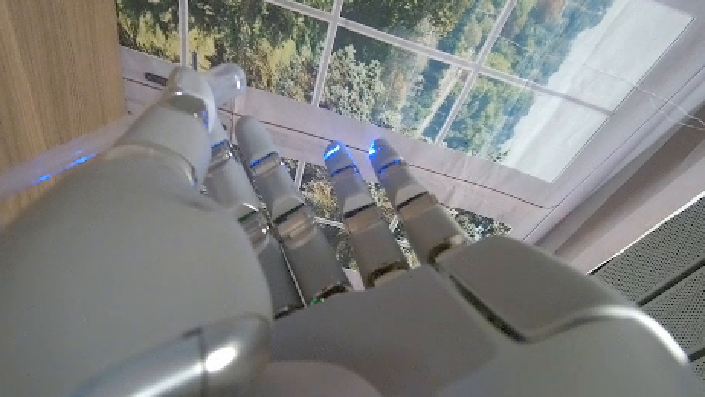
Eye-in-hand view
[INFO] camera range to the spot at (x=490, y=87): 482 mm
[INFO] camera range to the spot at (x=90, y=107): 435 mm
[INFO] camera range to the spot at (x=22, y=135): 336 mm
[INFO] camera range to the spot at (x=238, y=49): 467 mm
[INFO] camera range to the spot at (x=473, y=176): 570 mm
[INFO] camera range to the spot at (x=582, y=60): 455 mm
